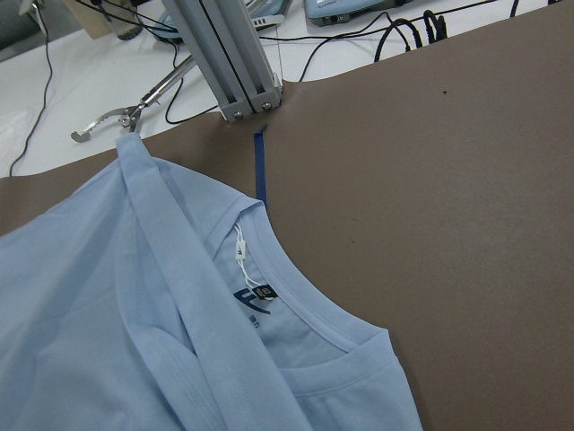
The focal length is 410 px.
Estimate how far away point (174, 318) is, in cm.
33.6
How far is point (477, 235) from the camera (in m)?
0.296
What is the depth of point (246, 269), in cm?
34.3
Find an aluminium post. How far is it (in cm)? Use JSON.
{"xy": [233, 64], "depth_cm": 40.2}
